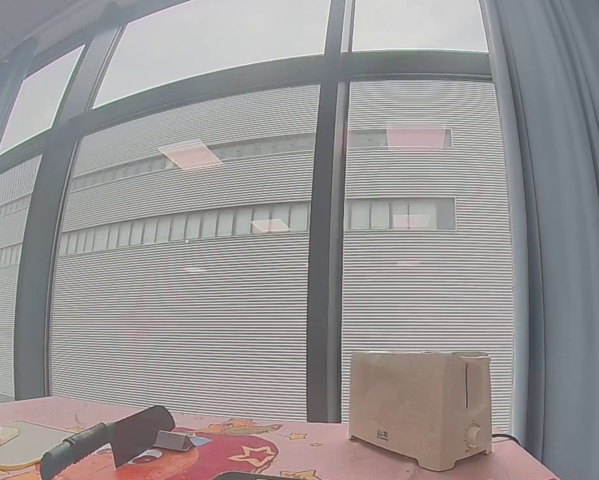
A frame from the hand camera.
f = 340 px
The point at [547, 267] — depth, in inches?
The depth is 28.2 inches.
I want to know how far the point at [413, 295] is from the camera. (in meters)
It's 0.990 meters away.
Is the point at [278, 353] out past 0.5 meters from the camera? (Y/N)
Y
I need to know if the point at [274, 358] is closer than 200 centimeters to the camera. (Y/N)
Y
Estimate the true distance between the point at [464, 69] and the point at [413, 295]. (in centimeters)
Best guess: 88.8 centimeters.
